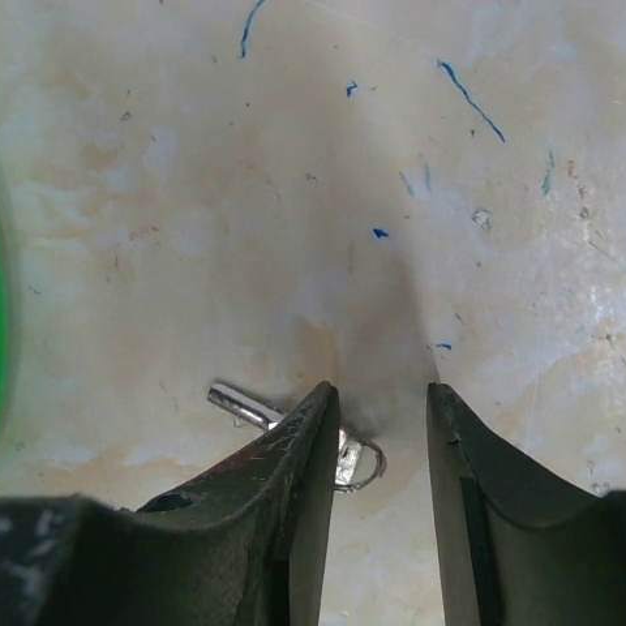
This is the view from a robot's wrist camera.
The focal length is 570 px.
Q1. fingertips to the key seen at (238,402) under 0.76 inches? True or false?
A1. False.

